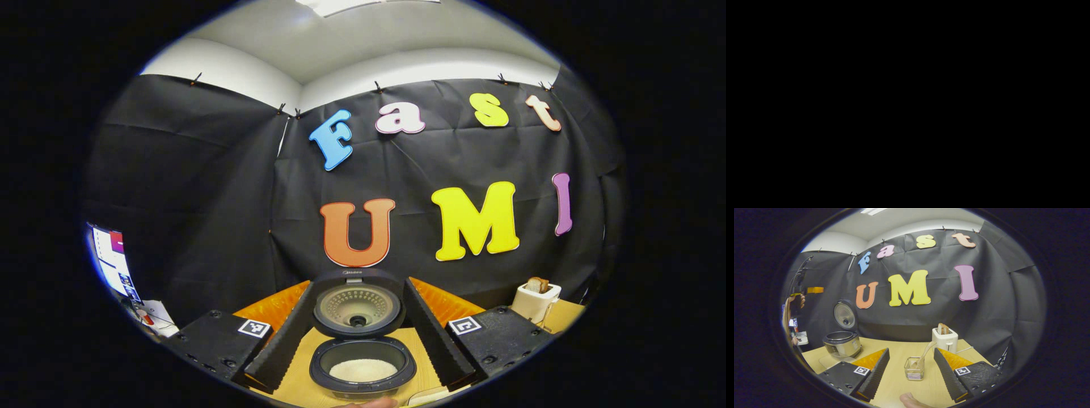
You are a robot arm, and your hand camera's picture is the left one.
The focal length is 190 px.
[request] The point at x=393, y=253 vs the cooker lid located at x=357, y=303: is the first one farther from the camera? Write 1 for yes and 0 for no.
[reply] 1
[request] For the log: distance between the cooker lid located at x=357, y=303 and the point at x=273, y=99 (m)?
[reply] 1.683
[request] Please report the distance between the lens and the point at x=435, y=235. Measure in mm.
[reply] 584
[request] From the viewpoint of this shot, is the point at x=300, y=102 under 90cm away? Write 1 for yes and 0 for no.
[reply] 0
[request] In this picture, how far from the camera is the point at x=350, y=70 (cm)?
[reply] 121.1
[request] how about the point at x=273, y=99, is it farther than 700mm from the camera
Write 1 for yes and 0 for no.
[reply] 1
